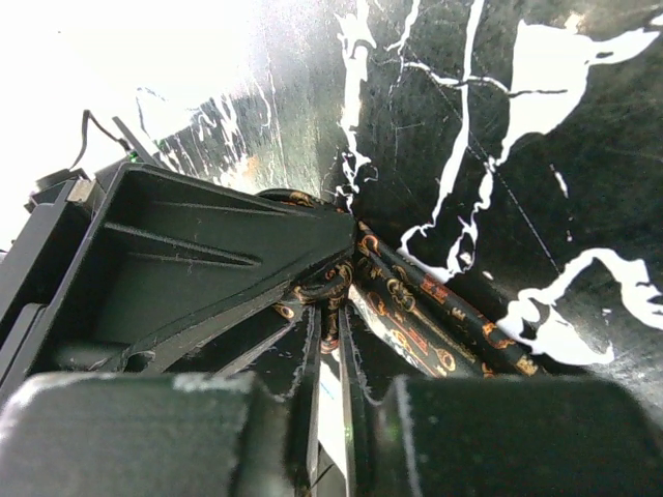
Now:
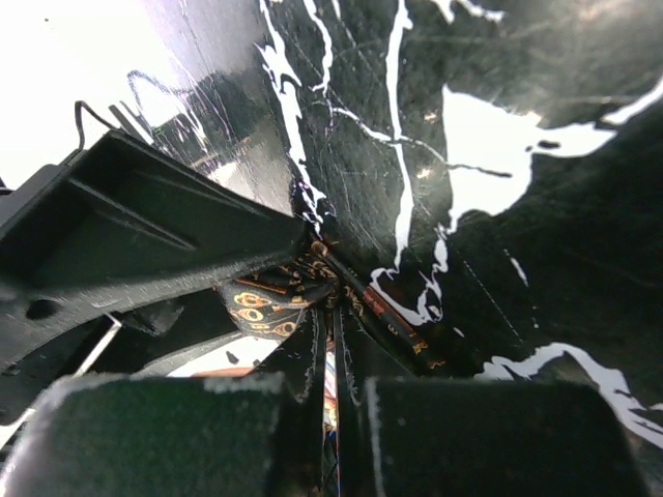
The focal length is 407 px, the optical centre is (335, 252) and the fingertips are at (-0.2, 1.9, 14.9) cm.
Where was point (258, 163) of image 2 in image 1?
[295, 142]
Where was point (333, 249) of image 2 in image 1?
[365, 220]
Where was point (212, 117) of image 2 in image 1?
[255, 102]
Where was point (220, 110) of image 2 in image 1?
[267, 92]
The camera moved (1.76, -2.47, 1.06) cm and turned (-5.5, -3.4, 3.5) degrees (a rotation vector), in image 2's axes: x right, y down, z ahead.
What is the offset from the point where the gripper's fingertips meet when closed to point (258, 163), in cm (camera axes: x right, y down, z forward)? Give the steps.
In image 1: (295, 142)
Lens distortion: small
Corrected for the turn = (295, 142) rotated by (5.5, 3.4, -3.5) degrees = (310, 101)
Shift in y = 101 - 163 = -62 px
Pixels from centre = 101 - 252 = -151 px
Depth = (focal length * move down - pixels from centre * move ahead) / shift = (407 * (-2.47) - (-151) * 1.06) / (-62) = (-1005.29 - (-160.06)) / (-62) = -845.23 / (-62) = 13.6 cm
Right of the camera = (x - centre x) * depth / focal length = (258 - 335) * 13.6 / 407 = -2.6 cm
Down from the camera = (y - centre y) * depth / focal length = (163 - 252) * 13.6 / 407 = -3.0 cm
From the fingertips = (right, down, depth) - fingertips = (-2.6, -3.0, 13.6) - (-0.2, 1.9, 14.9) = (-2.4, -4.9, -1.3) cm
Is that point where the fingertips would close? no
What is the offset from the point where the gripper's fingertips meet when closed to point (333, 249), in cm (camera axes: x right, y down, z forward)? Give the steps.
In image 1: (365, 220)
Lens distortion: small
Corrected for the turn = (365, 220) rotated by (5.5, 3.4, -3.5) degrees = (387, 177)
Shift in y = 177 - 249 = -72 px
Pixels from centre = 177 - 252 = -75 px
Depth = (focal length * move down - pixels from centre * move ahead) / shift = (407 * (-2.47) - (-75) * 1.06) / (-72) = (-1005.29 - (-79.5)) / (-72) = -925.79 / (-72) = 12.9 cm
Right of the camera = (x - centre x) * depth / focal length = (333 - 335) * 12.9 / 407 = -0.1 cm
Down from the camera = (y - centre y) * depth / focal length = (249 - 252) * 12.9 / 407 = -0.1 cm
From the fingertips = (right, down, depth) - fingertips = (-0.1, -0.1, 12.9) - (-0.2, 1.9, 14.9) = (0.1, -2.0, -2.0) cm
Is that point where the fingertips would close? no
